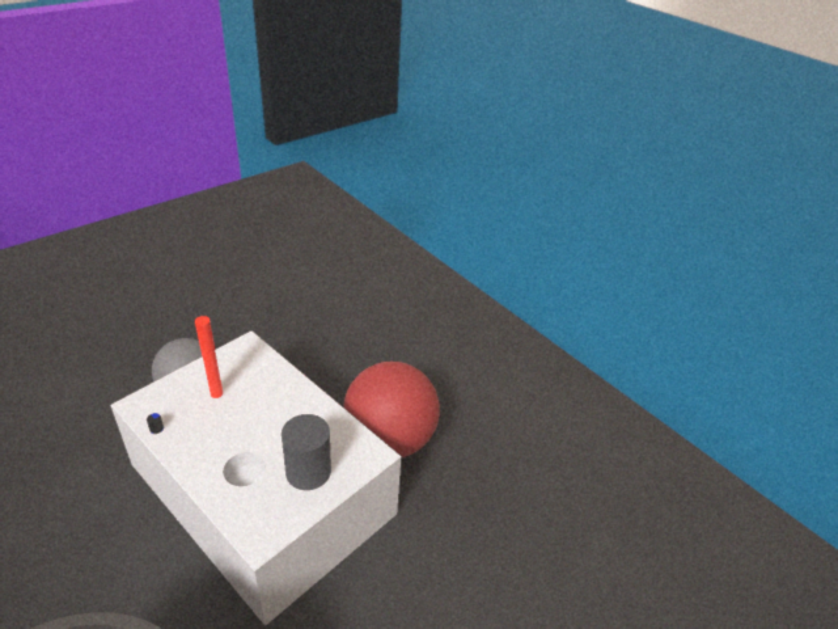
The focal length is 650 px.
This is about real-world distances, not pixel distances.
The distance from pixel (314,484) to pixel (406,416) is 69 millimeters.
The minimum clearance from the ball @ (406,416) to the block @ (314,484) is 5 millimeters.
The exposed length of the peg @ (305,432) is 30 millimeters.
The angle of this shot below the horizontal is 40 degrees.
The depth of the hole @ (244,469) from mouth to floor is 11 millimeters.
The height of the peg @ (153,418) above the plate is 8 millimeters.
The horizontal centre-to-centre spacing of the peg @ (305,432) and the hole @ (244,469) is 31 millimeters.
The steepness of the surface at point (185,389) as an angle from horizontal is 0 degrees.
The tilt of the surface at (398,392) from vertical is 67 degrees.
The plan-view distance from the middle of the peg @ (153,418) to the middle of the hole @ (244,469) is 54 millimeters.
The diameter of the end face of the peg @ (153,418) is 7 millimeters.
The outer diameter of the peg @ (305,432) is 22 millimeters.
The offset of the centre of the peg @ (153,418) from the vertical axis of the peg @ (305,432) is 84 millimeters.
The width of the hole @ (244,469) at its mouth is 20 millimeters.
